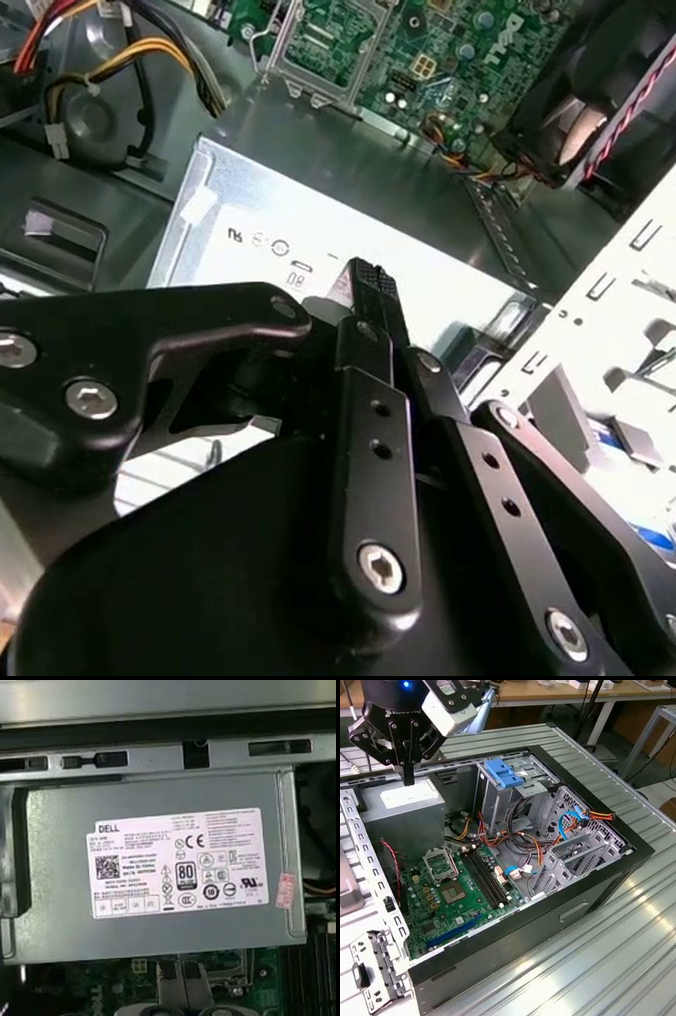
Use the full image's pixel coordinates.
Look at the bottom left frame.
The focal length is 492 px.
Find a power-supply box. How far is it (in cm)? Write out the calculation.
Position in the image: (156, 865)
Endpoints: (30, 876), (297, 857)
Size in the image = sqrt((297 - 30)^2 + (876 - 857)^2) = 268 px
Real size: about 11.8 cm
Distance = focal length * real size / size in the image = 492 * 11.8 / 268 = 21.7 cm
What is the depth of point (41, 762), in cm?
20.7
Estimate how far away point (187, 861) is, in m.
0.215
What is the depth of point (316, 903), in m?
0.353
